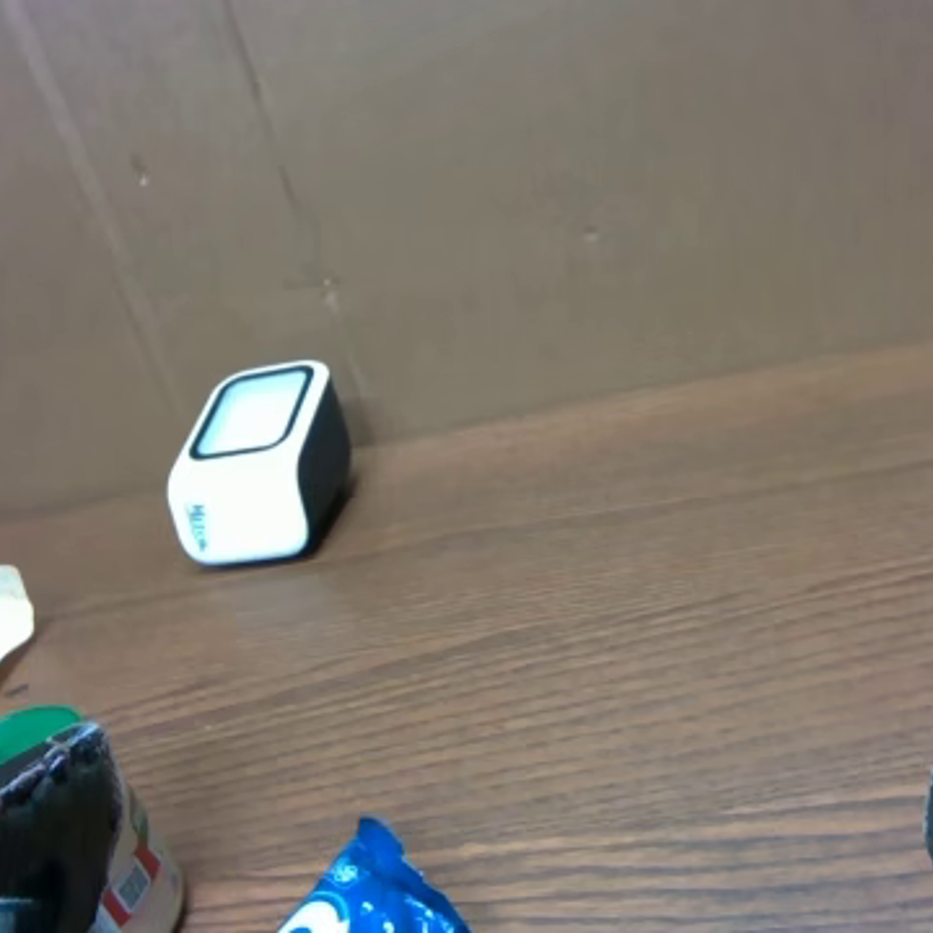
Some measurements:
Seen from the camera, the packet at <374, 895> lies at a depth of 0.25 meters.
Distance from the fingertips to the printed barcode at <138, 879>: 0.25 meters.
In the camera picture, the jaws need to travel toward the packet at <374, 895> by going down.
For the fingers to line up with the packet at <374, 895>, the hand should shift 0.04 meters to the left.
